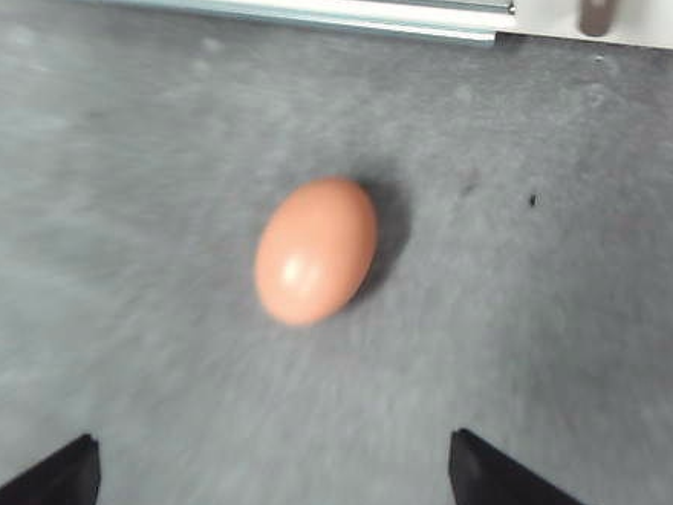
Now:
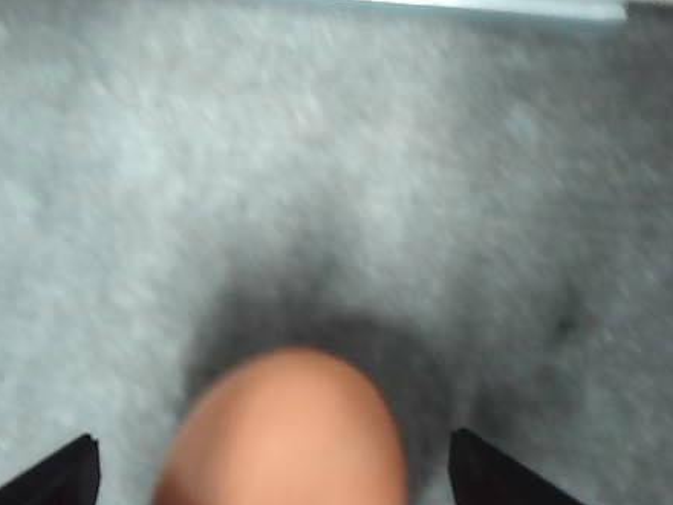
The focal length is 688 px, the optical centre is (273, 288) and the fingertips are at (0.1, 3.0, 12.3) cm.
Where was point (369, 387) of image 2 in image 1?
[366, 199]
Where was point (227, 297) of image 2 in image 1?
[311, 172]
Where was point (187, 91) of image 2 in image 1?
[305, 75]
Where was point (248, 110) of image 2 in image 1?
[333, 85]
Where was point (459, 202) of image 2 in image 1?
[427, 129]
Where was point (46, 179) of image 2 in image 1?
[231, 116]
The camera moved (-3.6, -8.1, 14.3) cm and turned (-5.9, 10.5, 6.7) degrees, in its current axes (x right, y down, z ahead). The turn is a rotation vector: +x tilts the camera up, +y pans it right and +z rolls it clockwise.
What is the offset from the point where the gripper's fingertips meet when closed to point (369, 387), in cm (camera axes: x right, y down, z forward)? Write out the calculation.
Match in image 1: (366, 199)
Lens distortion: small
Corrected for the turn = (366, 199) rotated by (5.9, -10.5, -6.7) degrees = (225, 123)
Disparity in y = 123 - 387 = -264 px
Pixels from centre = 123 - 288 = -165 px
Depth = (focal length × move down - pixels from centre × move ahead) / disparity = (688 × (-8.1) - (-165) × 14.3) / (-264) = (-5572.8 - (-2359.5)) / (-264) = -3213.3 / (-264) = 12.2 cm
Right of the camera = (x - centre x) × depth / focal length = (369 - 273) × 12.2 / 688 = 1.7 cm
Down from the camera = (y - centre y) × depth / focal length = (387 - 288) × 12.2 / 688 = 1.8 cm
From the fingertips = (right, down, depth) - fingertips = (1.7, 1.8, 12.2) - (0.1, 3.0, 12.3) = (1.6, -1.2, -0.1) cm
Is that point where the fingertips would close? maybe
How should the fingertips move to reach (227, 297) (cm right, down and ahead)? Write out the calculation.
Match in image 1: (311, 172)
Lens distortion: small
Corrected for the turn = (311, 172) rotated by (5.9, -10.5, -6.7) degrees = (165, 100)
Disparity in y = 100 - 297 = -197 px
Pixels from centre = 100 - 288 = -188 px
Depth = (focal length × move down - pixels from centre × move ahead) / disparity = (688 × (-8.1) - (-188) × 14.3) / (-197) = (-5572.8 - (-2688.4)) / (-197) = -2884.4 / (-197) = 14.6 cm
Right of the camera = (x - centre x) × depth / focal length = (227 - 273) × 14.6 / 688 = -1.0 cm
Down from the camera = (y - centre y) × depth / focal length = (297 - 288) × 14.6 / 688 = 0.2 cm
From the fingertips = (right, down, depth) - fingertips = (-1.0, 0.2, 14.6) - (0.1, 3.0, 12.3) = (-1.1, -2.8, 2.3) cm
Is that point where the fingertips would close? no
